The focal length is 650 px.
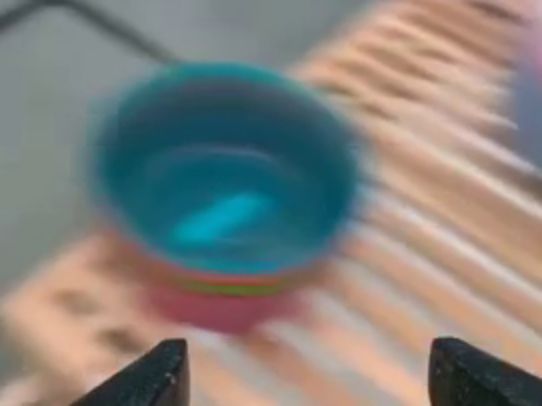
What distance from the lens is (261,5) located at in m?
2.270

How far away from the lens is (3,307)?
11.47 inches

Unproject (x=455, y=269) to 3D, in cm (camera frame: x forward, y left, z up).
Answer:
(34.7, -9.8, -3.6)

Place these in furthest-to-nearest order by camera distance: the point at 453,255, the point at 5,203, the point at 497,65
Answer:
the point at 5,203
the point at 497,65
the point at 453,255

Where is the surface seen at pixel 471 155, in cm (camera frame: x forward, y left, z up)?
(40.5, -12.3, 2.9)

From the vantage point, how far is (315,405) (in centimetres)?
28.4

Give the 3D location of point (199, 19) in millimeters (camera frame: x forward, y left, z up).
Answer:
(2164, 238, 597)

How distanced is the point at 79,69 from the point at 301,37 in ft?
2.393

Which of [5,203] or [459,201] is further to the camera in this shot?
[5,203]

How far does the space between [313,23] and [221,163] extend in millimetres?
2015

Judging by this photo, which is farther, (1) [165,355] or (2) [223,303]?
(2) [223,303]

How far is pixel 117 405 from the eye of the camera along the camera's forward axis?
7.6cm

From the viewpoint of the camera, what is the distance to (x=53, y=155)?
1678 mm

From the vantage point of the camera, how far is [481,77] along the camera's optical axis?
0.456m

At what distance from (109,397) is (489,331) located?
280 millimetres

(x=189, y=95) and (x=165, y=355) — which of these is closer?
(x=165, y=355)

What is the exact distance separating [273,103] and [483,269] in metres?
0.144

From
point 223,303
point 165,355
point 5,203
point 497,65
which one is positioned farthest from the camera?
point 5,203

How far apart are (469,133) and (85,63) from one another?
5.568ft

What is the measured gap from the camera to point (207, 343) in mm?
293

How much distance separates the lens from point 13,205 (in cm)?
155.2

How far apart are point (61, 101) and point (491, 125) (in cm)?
158.1

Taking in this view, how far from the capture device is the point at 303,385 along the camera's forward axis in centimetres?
29.0
